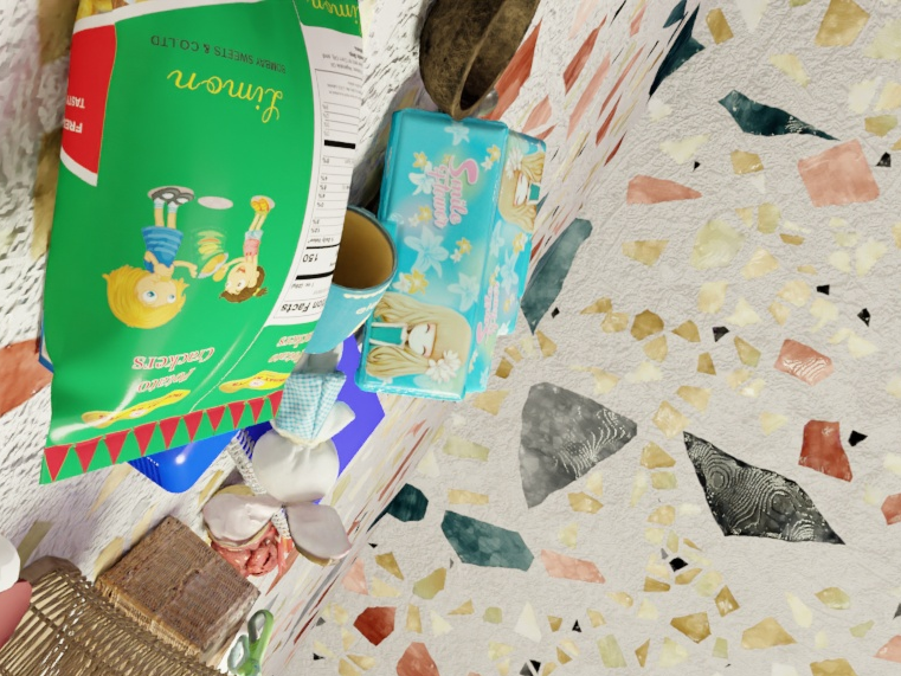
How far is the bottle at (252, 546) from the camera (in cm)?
115.2
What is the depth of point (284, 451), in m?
0.897
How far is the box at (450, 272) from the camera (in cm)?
90.4
